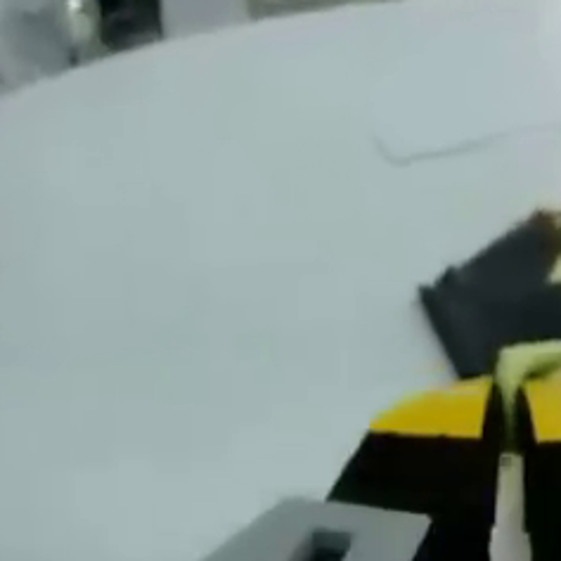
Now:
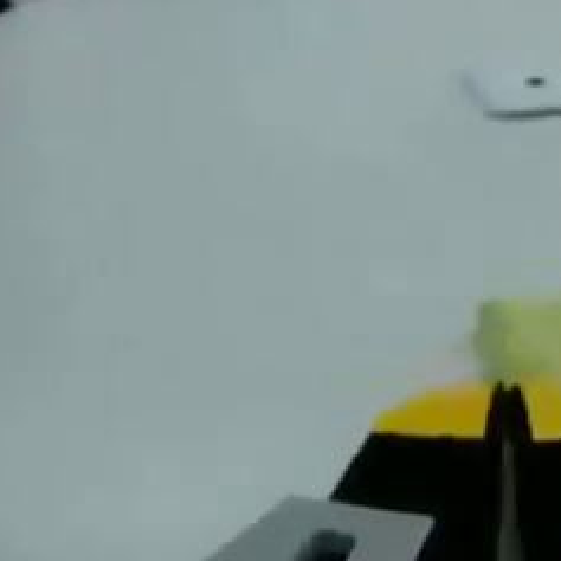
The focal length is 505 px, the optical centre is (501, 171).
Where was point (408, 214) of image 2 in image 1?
[353, 207]
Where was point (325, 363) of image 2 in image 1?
[327, 257]
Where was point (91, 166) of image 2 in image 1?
[196, 199]
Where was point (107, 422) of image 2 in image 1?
[247, 288]
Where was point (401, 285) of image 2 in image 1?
[352, 232]
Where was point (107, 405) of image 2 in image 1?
[246, 283]
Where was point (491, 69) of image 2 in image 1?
[391, 137]
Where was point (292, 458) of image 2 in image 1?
[319, 284]
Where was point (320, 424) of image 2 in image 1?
[327, 274]
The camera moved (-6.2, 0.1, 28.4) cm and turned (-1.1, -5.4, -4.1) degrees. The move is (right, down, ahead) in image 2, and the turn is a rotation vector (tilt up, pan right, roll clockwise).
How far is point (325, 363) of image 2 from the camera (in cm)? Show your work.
In image 1: (327, 257)
Lens distortion: too large to triangulate
Depth by eye ~ 12.8 cm
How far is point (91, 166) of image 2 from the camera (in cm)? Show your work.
In image 1: (196, 199)
Lens distortion: too large to triangulate
Depth by eye ~ 19.5 cm
